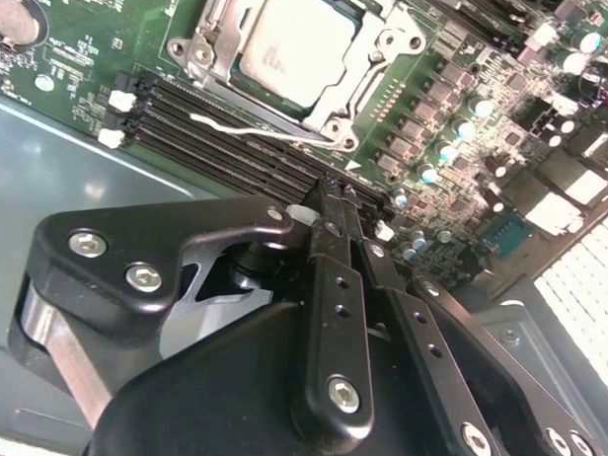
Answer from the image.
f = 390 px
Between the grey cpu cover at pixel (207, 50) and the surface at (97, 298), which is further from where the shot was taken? grey cpu cover at pixel (207, 50)
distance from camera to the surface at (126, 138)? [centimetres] 19.0
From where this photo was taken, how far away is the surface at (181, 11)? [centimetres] 17.1
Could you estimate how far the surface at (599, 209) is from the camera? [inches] 7.4
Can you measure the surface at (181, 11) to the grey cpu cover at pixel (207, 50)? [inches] 0.8
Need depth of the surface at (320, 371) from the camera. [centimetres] 6.4
